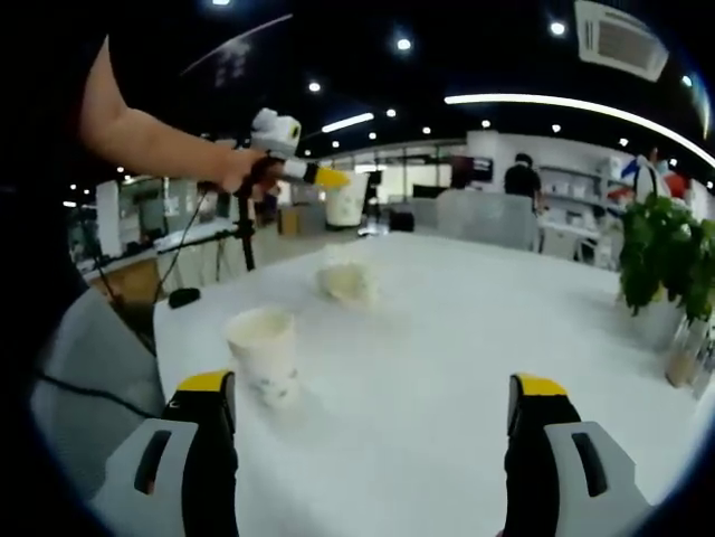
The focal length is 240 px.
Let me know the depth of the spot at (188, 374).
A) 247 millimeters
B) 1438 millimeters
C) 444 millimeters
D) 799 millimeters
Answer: A) 247 millimeters
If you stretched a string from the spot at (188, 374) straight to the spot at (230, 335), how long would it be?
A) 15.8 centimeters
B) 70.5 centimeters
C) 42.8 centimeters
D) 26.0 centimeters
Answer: A) 15.8 centimeters
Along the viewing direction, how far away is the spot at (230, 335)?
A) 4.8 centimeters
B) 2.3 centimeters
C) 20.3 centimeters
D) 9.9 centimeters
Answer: C) 20.3 centimeters
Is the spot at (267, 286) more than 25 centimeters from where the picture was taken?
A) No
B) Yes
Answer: B) Yes
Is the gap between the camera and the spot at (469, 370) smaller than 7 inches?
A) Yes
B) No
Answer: B) No
